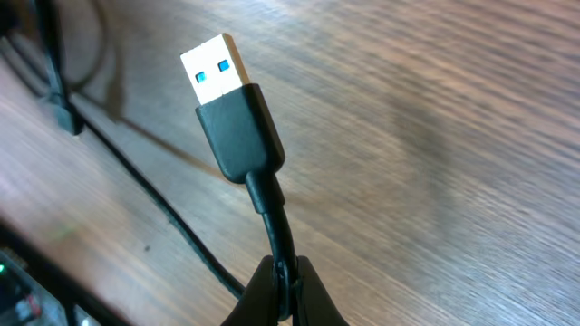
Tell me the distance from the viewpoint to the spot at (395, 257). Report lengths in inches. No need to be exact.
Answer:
6
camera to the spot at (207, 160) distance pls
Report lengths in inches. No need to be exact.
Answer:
7
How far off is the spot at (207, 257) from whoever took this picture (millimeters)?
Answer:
210
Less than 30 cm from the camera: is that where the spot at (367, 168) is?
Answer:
yep
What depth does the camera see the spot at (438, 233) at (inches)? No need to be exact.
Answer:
5
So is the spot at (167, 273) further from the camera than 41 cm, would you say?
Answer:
nope
